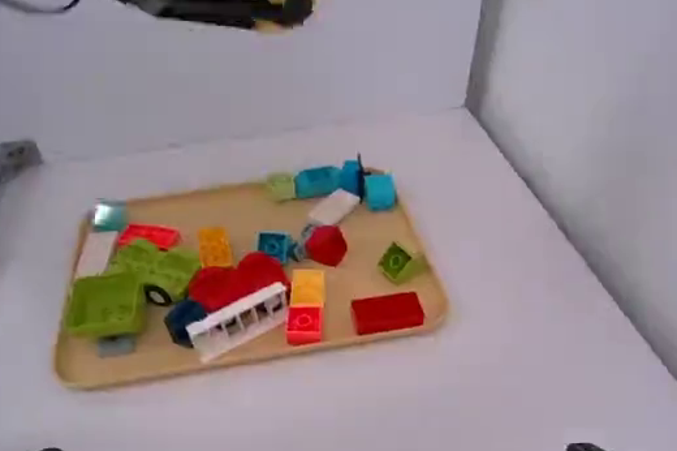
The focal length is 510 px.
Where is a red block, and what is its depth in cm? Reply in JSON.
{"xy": [399, 310], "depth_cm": 48.0}
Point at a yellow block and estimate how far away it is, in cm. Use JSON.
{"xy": [309, 280], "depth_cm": 50.9}
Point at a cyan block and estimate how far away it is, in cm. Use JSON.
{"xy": [315, 183], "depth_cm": 62.6}
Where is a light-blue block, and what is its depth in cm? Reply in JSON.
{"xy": [382, 197], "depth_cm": 60.3}
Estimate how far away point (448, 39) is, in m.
0.70
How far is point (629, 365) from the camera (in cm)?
45.8
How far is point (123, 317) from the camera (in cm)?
49.0
